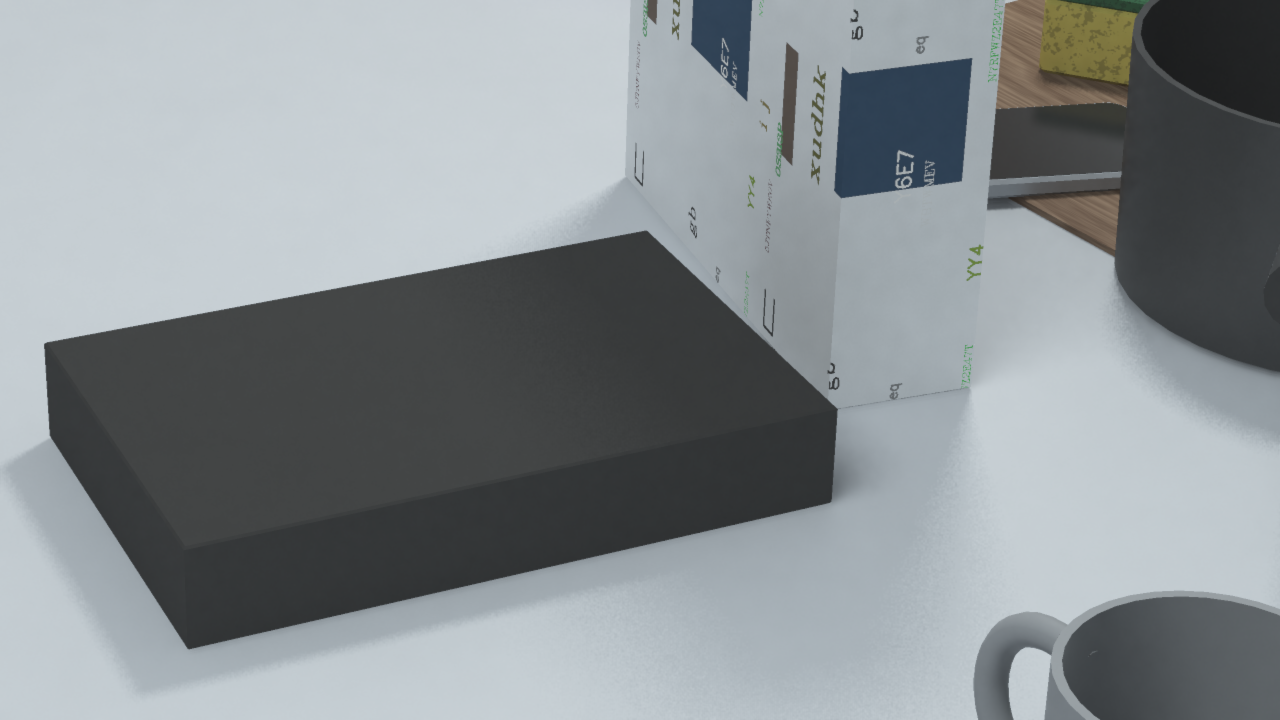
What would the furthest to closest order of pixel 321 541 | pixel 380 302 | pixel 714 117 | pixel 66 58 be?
pixel 66 58, pixel 714 117, pixel 380 302, pixel 321 541

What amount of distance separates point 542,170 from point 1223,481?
0.335 m

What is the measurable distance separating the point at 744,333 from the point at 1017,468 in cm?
10.4

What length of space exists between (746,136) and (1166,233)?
15.8cm

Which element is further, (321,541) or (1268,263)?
(1268,263)

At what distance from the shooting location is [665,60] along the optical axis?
4.176ft

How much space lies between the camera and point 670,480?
108.0cm

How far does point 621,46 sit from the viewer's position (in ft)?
4.769

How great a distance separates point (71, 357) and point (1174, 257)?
40.0 centimetres

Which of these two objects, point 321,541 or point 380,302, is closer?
point 321,541

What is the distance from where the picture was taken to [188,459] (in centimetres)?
105.5

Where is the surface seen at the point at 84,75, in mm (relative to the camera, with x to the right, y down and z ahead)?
(-235, -120, 1408)

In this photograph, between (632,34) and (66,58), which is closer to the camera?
(632,34)

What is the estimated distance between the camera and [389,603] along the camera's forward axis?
3.454 feet

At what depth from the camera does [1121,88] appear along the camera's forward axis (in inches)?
56.01

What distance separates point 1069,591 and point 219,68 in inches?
20.13

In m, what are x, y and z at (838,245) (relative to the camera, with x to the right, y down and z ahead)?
(0.068, -0.039, 1.140)

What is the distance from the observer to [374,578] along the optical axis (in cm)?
104.5

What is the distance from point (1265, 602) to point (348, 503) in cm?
29.6

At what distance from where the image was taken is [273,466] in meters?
1.052

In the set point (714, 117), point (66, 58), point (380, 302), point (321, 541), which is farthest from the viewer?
point (66, 58)

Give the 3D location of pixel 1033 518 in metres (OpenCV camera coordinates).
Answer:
(0.131, 0.053, 1.111)

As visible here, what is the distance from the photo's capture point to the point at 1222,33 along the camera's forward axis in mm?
1297
